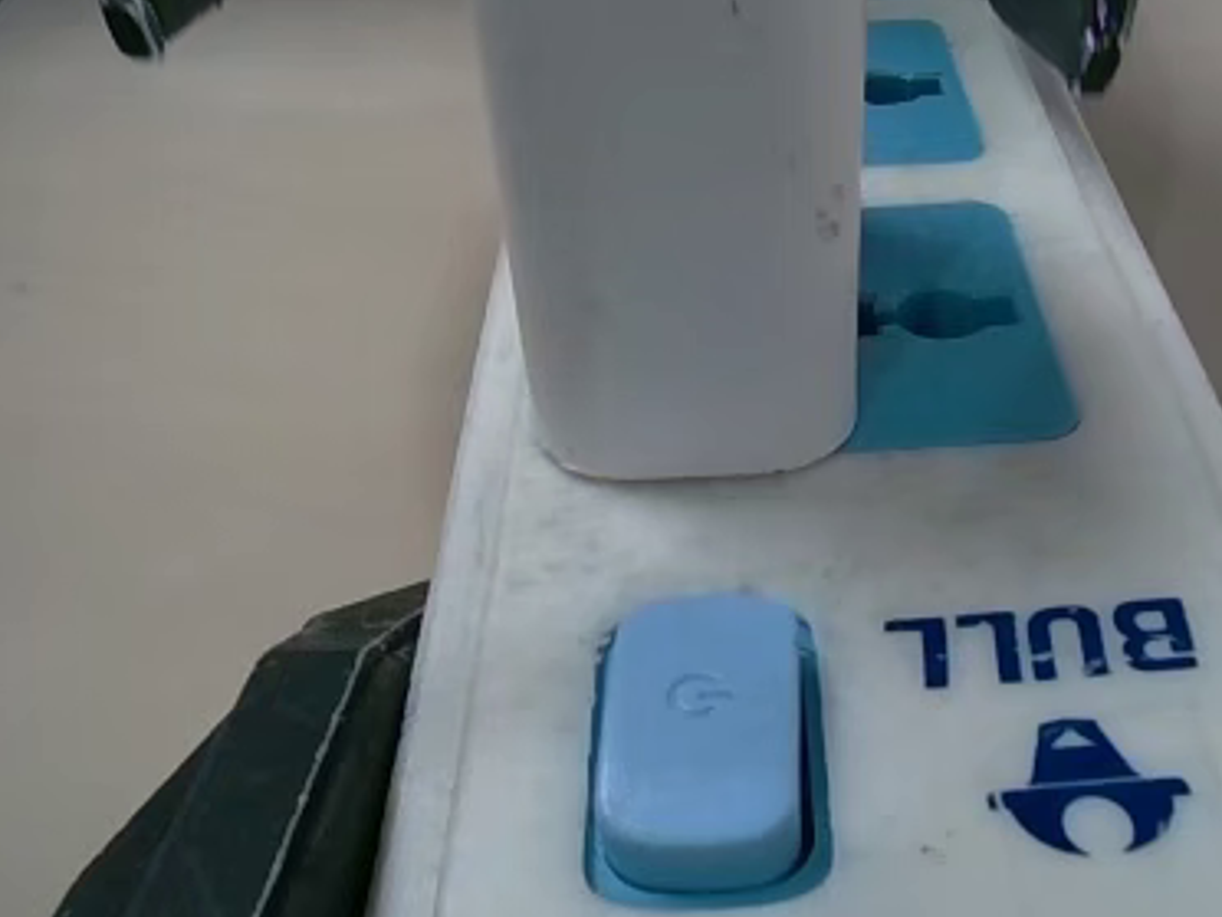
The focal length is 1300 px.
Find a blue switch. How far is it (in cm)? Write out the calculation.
Location: (694, 741)
Opposite edges: (599, 746), (800, 740)
Size in pixels = √((800 - 599)² + (746 - 740)²) = 201 px
Physical size ≈ 1.1 cm
Distance = focal length × physical size / size in pixels = 1300 × 1.1 / 201 = 7.1 cm
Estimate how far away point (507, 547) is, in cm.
8.5
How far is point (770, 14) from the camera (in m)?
0.071
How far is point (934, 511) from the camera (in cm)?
8.5
